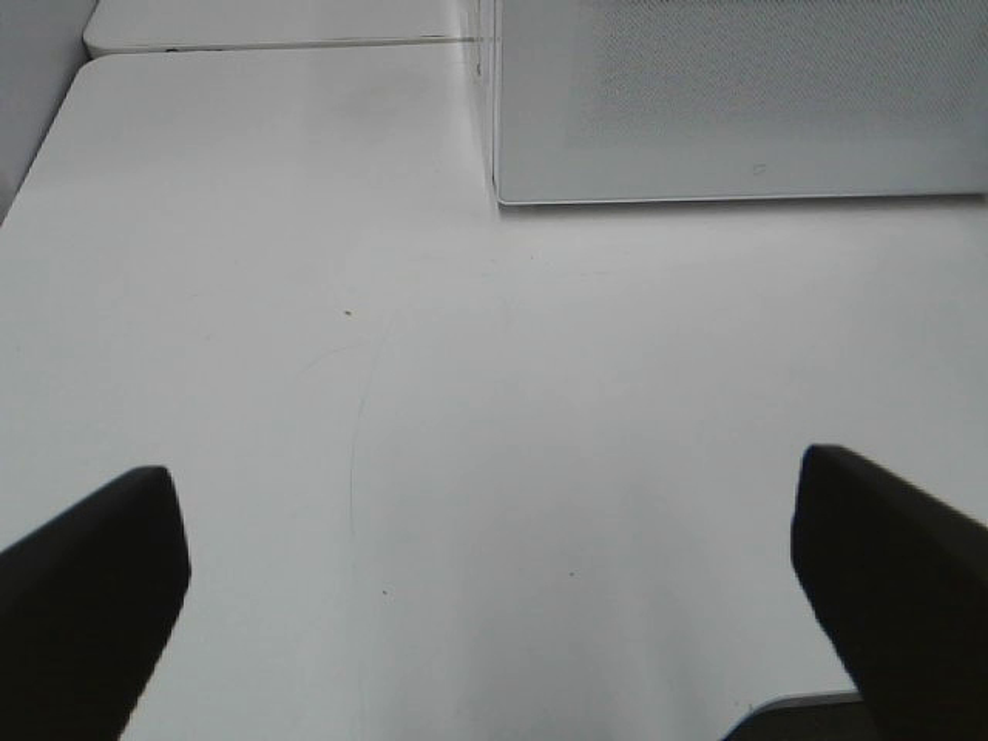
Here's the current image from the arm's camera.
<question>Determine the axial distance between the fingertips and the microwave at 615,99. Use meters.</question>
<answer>0.382 m</answer>
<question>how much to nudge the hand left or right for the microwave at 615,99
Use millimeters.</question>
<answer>81 mm right</answer>
